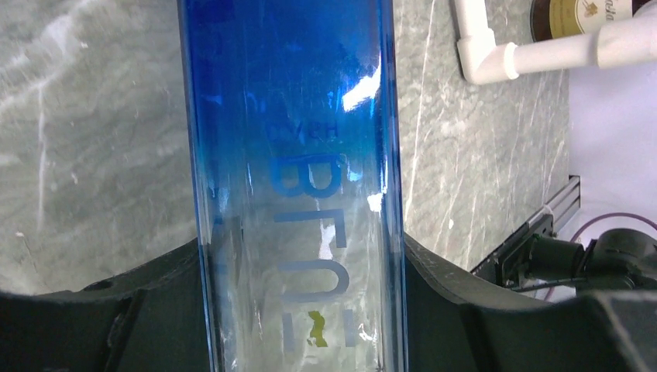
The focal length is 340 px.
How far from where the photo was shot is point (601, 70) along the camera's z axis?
595 mm

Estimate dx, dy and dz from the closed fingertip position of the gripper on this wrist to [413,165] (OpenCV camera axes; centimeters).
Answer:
(8.4, -3.8, 15.6)

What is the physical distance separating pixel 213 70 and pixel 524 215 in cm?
52.1

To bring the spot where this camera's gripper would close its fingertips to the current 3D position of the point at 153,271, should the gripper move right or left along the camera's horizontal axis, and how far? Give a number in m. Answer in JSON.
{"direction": "left", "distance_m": 0.039}

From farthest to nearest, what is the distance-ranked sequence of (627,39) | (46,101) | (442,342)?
(627,39), (46,101), (442,342)

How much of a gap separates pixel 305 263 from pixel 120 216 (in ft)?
0.37

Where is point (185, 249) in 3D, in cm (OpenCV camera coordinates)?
(-4.4, 1.9, 10.2)

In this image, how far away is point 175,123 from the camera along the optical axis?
17.1 cm

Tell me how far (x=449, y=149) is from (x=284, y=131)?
0.944 feet

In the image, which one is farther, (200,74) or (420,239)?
(420,239)

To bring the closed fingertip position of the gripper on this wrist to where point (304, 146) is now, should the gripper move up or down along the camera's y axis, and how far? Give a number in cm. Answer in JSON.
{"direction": "up", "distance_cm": 2.9}

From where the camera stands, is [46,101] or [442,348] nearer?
[442,348]

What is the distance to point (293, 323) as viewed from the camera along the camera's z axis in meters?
0.10

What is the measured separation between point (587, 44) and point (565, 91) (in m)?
0.39

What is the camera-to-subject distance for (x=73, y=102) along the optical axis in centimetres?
14.3

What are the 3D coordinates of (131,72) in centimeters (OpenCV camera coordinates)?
(-9.3, -5.5, 15.7)

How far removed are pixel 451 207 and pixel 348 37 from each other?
11.78 inches

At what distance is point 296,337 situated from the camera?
3.88 inches

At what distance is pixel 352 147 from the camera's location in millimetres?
92

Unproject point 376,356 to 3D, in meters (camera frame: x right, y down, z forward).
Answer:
(0.015, 0.051, 0.101)

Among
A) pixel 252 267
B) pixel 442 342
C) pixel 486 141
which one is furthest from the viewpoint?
pixel 486 141

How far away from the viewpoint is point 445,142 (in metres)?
0.34

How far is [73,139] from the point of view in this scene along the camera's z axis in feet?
0.47

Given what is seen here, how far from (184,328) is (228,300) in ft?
0.05

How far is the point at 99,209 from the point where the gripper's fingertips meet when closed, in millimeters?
99

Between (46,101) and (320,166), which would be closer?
(320,166)

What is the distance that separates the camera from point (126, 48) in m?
0.15
